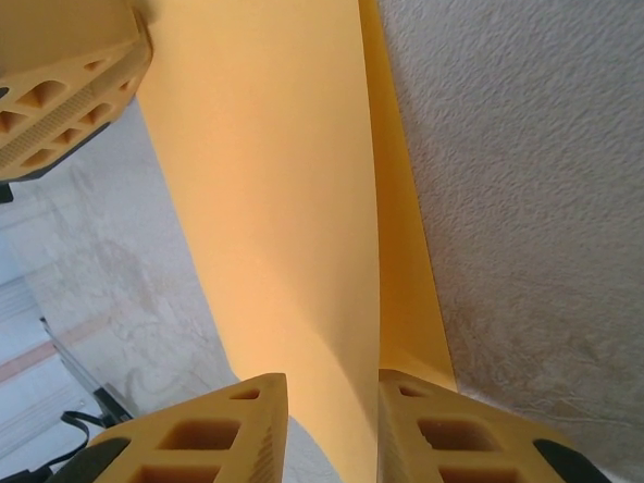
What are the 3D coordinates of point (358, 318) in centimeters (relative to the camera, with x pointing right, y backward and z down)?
(0.9, -10.8, 1.9)

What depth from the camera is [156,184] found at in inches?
6.34

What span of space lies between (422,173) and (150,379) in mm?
286

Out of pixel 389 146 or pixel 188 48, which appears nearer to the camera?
pixel 389 146

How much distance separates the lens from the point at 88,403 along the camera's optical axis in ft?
1.98

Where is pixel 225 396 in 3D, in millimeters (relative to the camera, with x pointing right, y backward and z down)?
(-18, -79, 28)

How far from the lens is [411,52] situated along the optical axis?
7.1cm

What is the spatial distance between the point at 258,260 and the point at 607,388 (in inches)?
3.61

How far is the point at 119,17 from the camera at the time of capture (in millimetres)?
108

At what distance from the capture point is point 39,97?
10.6cm

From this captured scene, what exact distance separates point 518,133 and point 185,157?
10.3 centimetres

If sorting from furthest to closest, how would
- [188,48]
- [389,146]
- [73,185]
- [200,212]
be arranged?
1. [73,185]
2. [200,212]
3. [188,48]
4. [389,146]

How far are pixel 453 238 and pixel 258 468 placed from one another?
5.1cm

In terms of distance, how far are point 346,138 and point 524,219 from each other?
0.04 m

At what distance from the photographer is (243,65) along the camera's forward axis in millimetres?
100

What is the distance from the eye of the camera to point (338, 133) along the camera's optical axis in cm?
8.8

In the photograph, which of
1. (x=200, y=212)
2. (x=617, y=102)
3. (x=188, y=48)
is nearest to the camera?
(x=617, y=102)

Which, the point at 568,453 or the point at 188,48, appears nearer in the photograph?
the point at 568,453

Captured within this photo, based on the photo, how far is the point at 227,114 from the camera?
0.366 ft

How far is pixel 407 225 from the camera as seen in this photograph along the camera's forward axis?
8.7 centimetres

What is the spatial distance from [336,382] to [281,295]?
0.100ft

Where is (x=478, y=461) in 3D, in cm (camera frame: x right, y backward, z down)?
(2.2, -5.9, 3.1)

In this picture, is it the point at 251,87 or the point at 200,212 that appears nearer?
the point at 251,87
